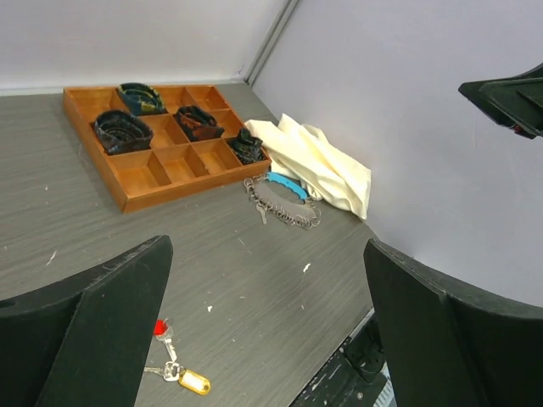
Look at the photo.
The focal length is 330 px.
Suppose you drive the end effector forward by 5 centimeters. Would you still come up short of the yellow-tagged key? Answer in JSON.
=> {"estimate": false}
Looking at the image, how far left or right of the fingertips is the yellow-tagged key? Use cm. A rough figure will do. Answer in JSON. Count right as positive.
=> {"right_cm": -11}
